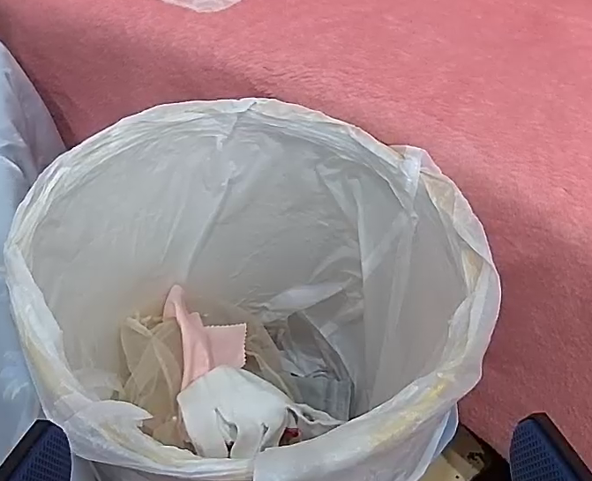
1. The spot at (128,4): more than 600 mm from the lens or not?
No.
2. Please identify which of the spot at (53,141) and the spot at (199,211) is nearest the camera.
The spot at (199,211).
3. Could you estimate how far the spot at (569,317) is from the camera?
296 mm.
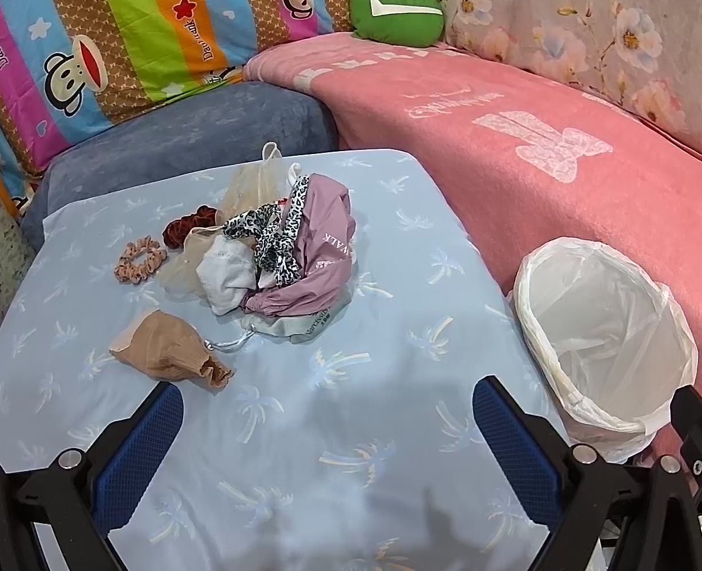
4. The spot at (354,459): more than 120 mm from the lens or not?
Yes.
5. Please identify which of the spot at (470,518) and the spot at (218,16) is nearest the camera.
The spot at (470,518).
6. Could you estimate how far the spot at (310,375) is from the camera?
297 mm.
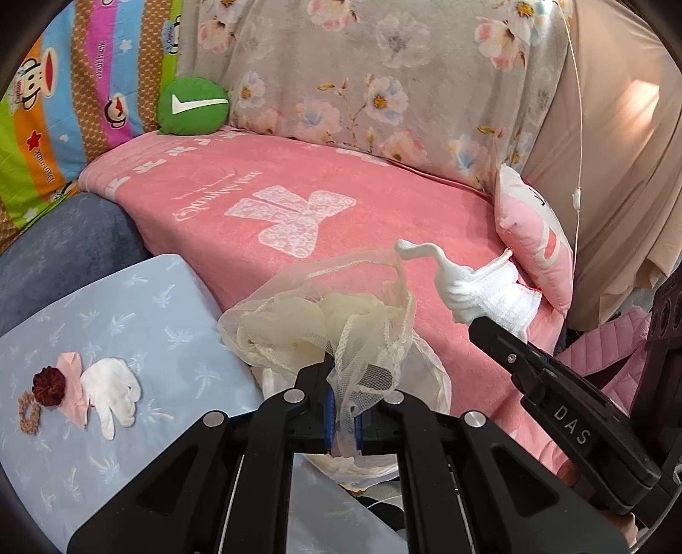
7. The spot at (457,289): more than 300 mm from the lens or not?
No.
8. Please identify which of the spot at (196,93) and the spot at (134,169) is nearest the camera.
The spot at (134,169).
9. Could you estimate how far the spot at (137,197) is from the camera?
493 mm.
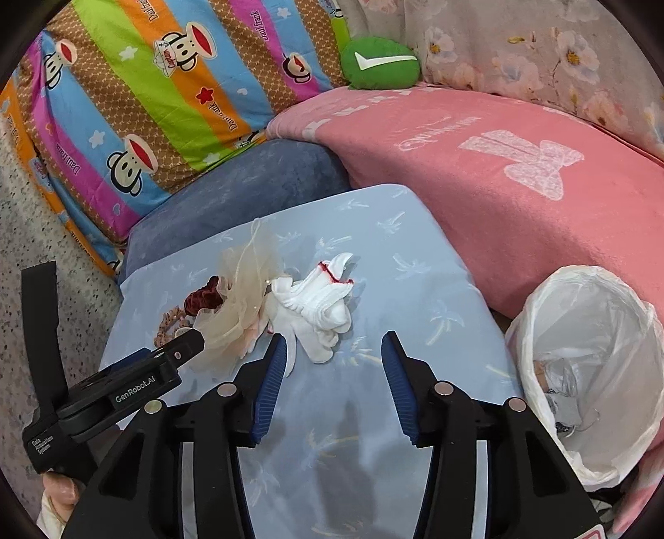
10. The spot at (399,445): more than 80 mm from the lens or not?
Yes.
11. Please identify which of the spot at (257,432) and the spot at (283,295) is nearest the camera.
The spot at (257,432).
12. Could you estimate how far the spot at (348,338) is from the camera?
262 mm.
